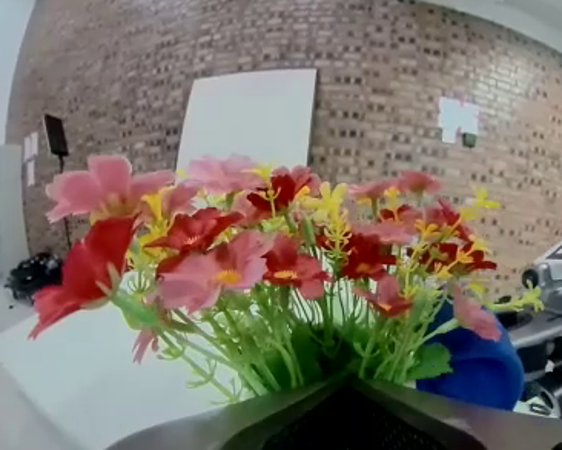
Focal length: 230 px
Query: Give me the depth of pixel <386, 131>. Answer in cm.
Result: Pixel <386, 131> sits 141.5 centimeters from the camera.
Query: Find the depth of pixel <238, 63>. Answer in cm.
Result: From the viewpoint of this photo, pixel <238, 63> is 162.1 centimeters away.
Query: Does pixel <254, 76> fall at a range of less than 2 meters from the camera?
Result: Yes.
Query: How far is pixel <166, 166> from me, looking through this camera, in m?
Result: Pixel <166, 166> sits 1.867 meters from the camera.
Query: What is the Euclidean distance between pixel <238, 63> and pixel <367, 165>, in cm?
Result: Measured in 3D, the distance from pixel <238, 63> to pixel <367, 165> is 119.2 centimeters.
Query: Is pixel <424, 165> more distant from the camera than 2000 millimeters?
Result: No.
